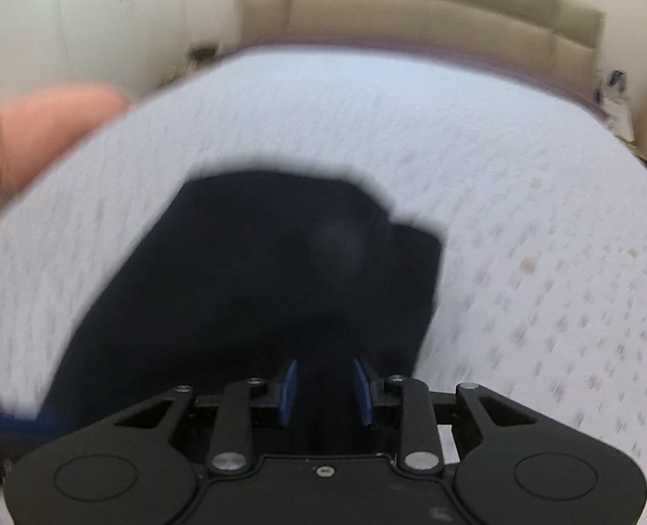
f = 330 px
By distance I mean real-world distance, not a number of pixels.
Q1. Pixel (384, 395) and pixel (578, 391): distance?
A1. 251 mm

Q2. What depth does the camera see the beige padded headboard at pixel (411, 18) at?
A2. 1234 mm

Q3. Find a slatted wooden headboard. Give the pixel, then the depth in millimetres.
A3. no slatted wooden headboard visible

